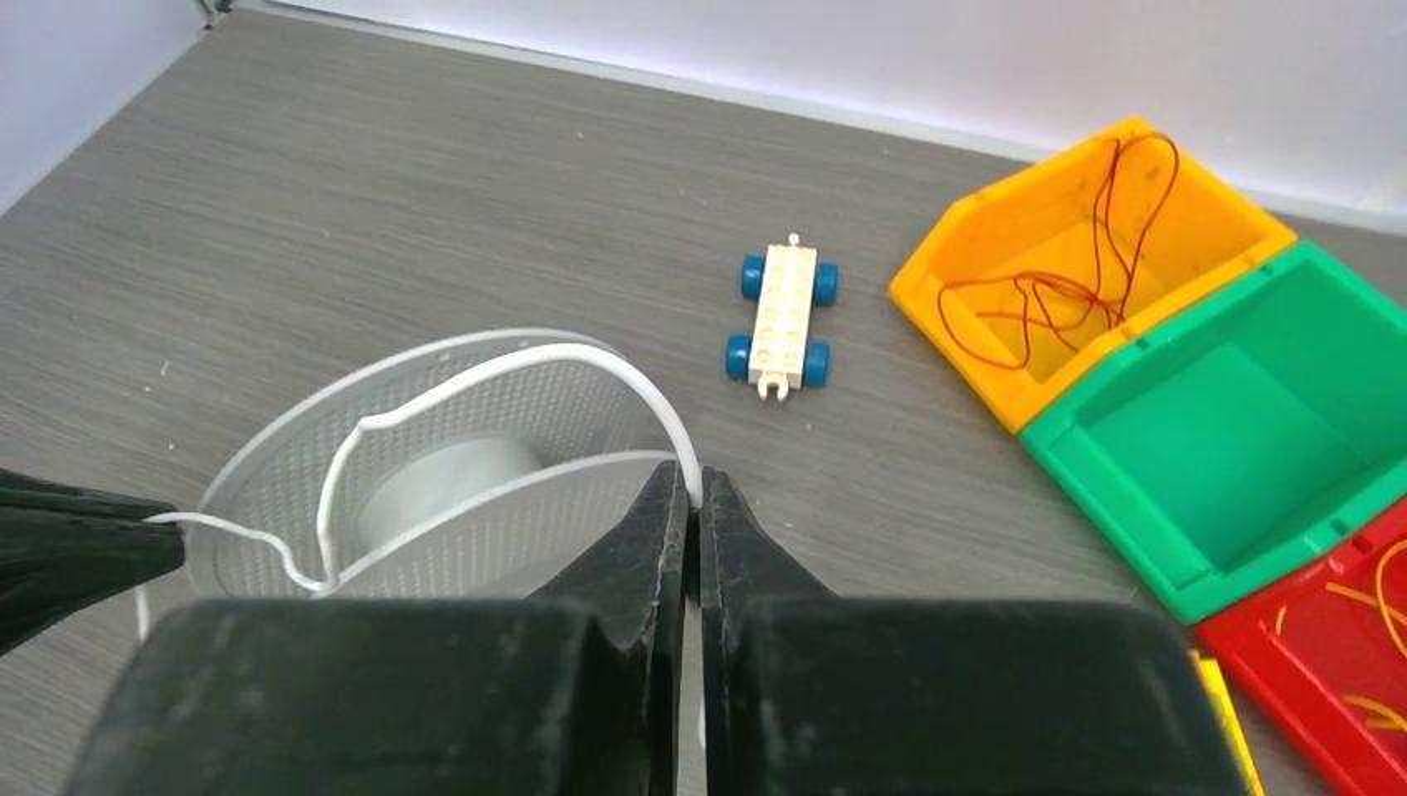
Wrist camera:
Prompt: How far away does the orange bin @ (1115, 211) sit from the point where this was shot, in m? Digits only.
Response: 0.467

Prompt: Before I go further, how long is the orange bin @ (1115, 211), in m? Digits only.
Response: 0.184

